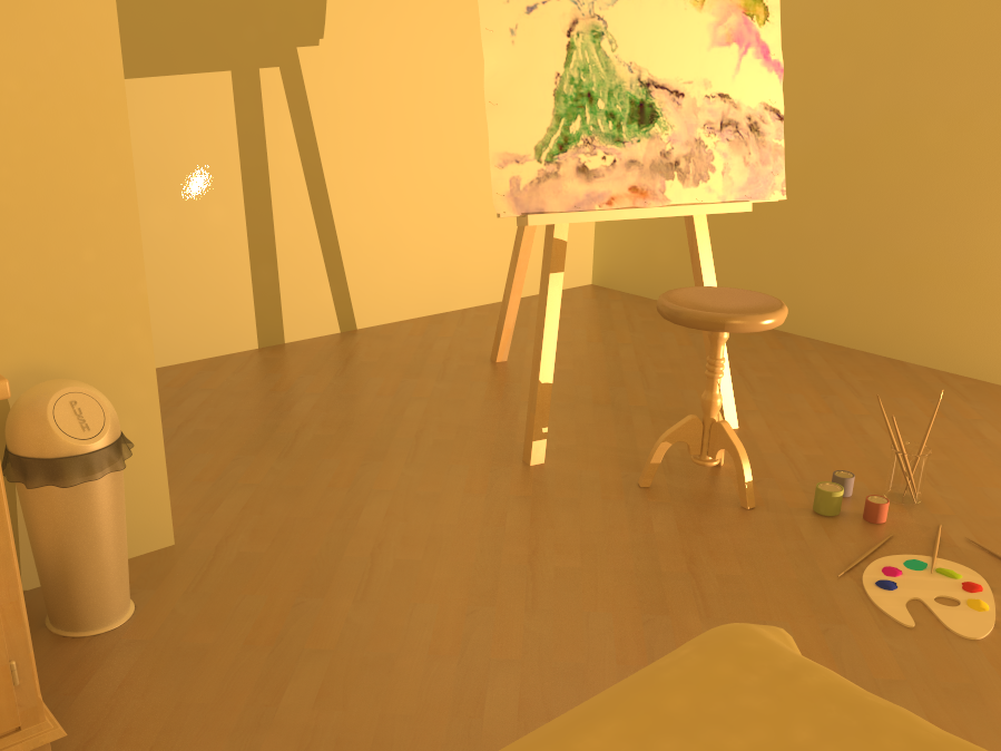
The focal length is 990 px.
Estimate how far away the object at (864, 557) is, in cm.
248.7
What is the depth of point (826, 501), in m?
2.676
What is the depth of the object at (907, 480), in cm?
278.1
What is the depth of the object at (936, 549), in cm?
252.3
